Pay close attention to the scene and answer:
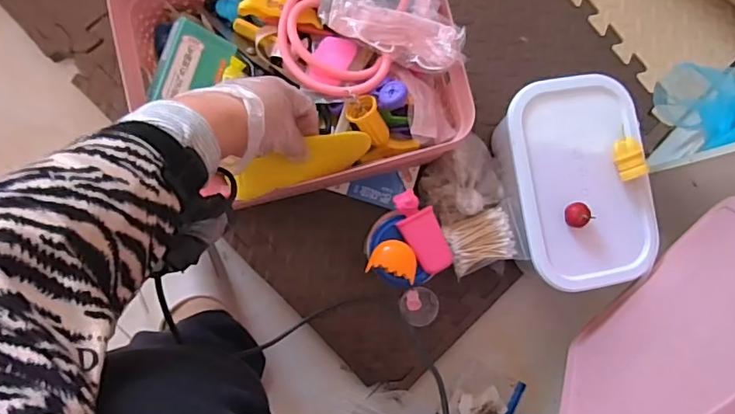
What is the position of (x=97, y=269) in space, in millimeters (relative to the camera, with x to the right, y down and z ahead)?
(-146, 35, 294)

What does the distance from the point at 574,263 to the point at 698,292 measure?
0.479 ft

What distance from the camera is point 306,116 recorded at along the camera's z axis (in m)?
0.52

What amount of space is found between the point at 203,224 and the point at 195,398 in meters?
0.15

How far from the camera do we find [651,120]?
751 mm

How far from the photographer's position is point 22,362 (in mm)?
219

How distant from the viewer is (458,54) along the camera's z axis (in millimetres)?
562

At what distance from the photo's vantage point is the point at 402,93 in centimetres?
56.1

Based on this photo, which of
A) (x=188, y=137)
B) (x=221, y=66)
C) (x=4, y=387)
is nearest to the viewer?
(x=4, y=387)

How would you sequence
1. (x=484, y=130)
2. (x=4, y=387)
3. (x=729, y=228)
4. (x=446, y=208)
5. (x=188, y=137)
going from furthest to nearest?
(x=484, y=130), (x=446, y=208), (x=729, y=228), (x=188, y=137), (x=4, y=387)

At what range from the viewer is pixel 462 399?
69.9cm

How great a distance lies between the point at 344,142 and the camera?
1.781 ft

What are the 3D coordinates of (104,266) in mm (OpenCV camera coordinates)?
(-144, 34, 298)

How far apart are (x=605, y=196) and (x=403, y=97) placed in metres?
0.27

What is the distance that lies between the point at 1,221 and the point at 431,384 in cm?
56.3

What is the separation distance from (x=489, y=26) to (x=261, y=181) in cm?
42.6

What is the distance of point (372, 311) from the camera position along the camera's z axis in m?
0.68

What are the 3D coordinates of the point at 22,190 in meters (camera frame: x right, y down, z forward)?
(-0.177, -0.007, 0.285)

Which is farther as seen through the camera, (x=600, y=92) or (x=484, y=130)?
(x=484, y=130)

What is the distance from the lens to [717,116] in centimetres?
59.2

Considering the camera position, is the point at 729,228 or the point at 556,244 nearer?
the point at 729,228

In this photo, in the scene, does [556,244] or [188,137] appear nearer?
[188,137]

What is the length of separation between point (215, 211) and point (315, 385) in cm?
38.5
